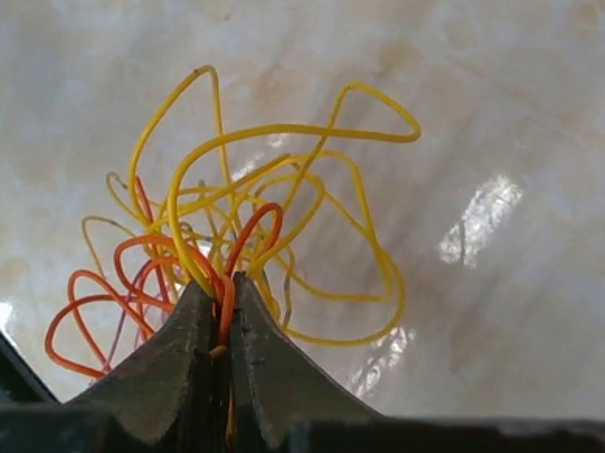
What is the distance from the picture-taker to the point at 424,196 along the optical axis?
8.35 inches

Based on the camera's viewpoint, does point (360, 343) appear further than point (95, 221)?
No

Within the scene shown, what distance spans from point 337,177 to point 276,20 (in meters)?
0.067

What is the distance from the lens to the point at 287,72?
233 millimetres

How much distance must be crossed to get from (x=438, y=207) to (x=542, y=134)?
0.039 meters

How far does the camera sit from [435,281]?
0.210m

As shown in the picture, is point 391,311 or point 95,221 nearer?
point 391,311

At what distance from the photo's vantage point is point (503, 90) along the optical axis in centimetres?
20.2

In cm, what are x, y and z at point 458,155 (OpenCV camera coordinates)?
(5.1, -2.4, 20.8)

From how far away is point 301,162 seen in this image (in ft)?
0.755

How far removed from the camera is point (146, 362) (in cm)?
9.2

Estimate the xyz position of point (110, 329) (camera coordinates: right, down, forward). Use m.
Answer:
(-0.086, 0.046, 0.268)

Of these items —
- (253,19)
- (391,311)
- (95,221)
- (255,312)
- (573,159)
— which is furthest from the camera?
(95,221)

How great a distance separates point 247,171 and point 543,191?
4.19 inches

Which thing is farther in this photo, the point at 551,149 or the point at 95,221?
the point at 95,221

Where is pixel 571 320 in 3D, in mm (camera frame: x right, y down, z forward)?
(81, 28, 194)

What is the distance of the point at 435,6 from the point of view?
211 mm

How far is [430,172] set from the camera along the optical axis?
21.1cm

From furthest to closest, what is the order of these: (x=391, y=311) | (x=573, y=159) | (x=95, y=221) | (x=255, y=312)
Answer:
(x=95, y=221) → (x=391, y=311) → (x=573, y=159) → (x=255, y=312)

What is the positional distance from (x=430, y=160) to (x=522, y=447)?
0.182 metres

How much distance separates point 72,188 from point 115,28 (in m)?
0.077

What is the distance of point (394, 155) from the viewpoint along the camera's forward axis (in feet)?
0.709

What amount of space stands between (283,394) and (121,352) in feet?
0.665
